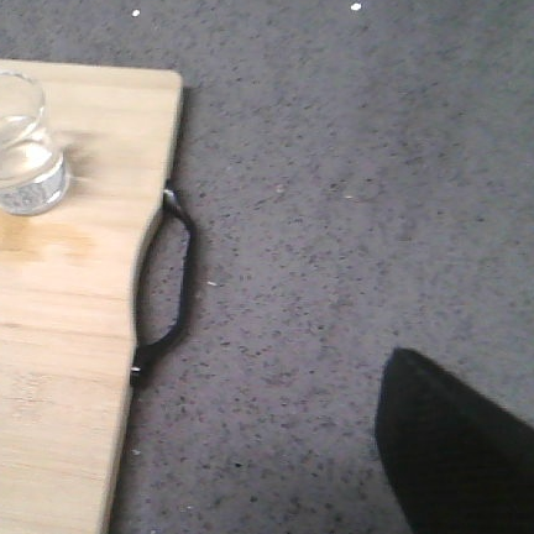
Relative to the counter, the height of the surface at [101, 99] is 1.9 centimeters.
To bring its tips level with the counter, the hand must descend 16.2 centimeters.
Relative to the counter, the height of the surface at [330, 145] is 0.0 centimeters.
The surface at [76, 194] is 1.8 centimeters above the counter.
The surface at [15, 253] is 1.8 centimeters above the counter.
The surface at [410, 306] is 0.0 centimeters above the counter.
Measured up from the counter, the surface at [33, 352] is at 1.9 centimeters.
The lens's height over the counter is 27.8 centimeters.
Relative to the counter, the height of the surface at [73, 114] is 1.8 centimeters.
